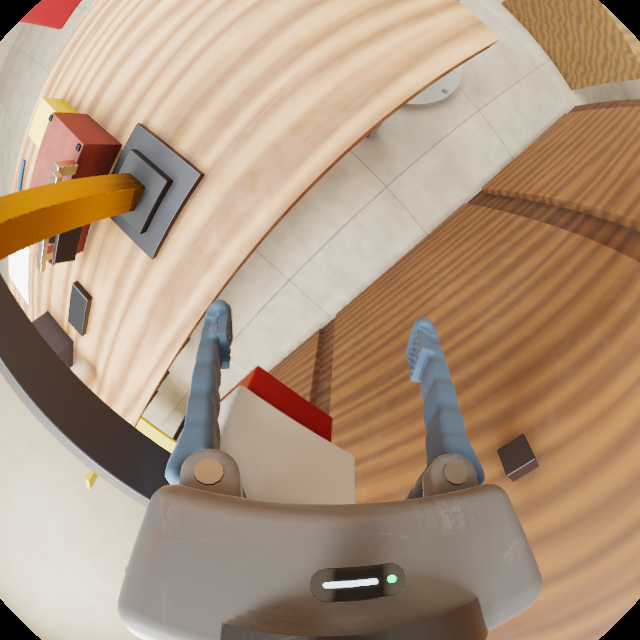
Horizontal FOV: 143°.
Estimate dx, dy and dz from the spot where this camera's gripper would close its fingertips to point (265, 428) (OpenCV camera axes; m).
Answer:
(-0.032, 0.054, -0.046)

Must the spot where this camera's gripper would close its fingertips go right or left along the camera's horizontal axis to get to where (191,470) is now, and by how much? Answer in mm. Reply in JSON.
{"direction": "left", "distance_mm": 39}

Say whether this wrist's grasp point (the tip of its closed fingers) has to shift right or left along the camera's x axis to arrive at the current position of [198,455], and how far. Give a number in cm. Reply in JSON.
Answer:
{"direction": "left", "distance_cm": 3.9}

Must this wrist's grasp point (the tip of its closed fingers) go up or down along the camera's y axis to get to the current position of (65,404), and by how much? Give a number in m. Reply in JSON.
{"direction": "down", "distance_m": 0.039}

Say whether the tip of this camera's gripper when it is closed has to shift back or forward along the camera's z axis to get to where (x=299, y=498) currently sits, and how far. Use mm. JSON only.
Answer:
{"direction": "back", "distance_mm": 64}

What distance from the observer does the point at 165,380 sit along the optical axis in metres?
1.596

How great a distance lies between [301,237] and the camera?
1.062 metres

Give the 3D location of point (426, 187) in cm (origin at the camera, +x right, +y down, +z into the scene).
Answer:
(44.5, -55.3, 90.6)

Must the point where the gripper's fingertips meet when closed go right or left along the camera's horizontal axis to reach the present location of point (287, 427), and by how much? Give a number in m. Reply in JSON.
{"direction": "left", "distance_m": 0.022}

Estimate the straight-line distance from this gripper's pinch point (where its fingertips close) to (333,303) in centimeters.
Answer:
103.2

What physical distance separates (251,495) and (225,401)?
0.060m

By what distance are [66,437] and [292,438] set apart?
0.427ft

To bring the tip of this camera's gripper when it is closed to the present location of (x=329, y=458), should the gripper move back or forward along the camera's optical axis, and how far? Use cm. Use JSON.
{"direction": "back", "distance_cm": 2.7}

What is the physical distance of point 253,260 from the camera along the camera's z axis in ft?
3.698

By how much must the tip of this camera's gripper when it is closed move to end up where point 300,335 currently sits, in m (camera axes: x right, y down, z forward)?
(-0.102, 0.074, 1.129)

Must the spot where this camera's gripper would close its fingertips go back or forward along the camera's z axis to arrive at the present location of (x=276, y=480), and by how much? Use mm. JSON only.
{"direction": "back", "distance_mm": 65}

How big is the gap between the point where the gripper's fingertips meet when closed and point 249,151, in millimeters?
237

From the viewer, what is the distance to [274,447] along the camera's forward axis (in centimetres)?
12.6

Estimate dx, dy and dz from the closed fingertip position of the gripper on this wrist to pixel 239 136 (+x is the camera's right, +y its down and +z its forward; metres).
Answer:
(-0.099, -0.227, 0.066)

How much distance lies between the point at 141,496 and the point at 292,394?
0.130m
